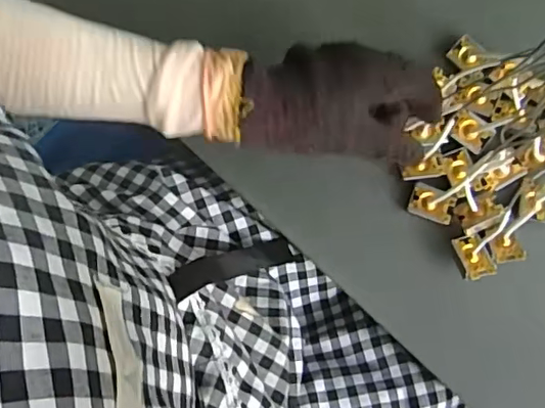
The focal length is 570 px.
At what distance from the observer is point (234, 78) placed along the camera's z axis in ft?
1.256

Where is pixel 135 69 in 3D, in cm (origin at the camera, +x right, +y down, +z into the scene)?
(-8.9, -8.8, 37.1)

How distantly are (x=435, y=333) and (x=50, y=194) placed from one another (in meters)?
0.333

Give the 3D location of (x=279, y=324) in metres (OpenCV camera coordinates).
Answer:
(0.006, 0.106, 0.501)

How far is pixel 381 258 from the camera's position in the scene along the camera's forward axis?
48.8cm

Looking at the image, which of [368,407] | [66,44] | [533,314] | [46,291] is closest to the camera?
[46,291]

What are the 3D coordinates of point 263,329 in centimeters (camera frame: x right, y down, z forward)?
(-0.8, 10.4, 47.5)

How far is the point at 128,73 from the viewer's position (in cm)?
37.2

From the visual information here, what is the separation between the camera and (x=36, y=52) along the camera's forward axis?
0.361m

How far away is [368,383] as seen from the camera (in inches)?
20.86

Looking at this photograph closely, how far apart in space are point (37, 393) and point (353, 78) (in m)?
0.273

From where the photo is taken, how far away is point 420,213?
19.04 inches

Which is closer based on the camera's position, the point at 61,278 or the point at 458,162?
the point at 61,278

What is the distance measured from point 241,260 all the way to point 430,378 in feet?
0.678

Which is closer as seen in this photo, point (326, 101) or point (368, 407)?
point (326, 101)

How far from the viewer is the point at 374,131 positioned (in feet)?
1.330

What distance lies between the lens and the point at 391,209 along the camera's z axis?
491mm

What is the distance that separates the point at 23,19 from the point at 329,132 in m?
0.209

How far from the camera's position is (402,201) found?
0.489 metres

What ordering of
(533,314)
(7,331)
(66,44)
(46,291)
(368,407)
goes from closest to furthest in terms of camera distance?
(7,331)
(46,291)
(66,44)
(533,314)
(368,407)

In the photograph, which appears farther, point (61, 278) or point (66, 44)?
point (66, 44)

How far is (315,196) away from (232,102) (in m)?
0.151

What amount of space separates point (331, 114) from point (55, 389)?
248mm
